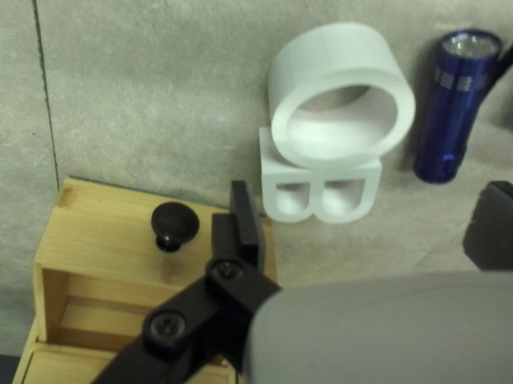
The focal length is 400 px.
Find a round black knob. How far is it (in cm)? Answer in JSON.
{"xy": [174, 218], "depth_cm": 25.0}
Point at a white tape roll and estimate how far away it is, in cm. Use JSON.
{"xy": [334, 63], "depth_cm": 17.6}
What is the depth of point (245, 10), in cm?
19.5
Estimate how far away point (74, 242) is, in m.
0.25
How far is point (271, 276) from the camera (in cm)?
27.0
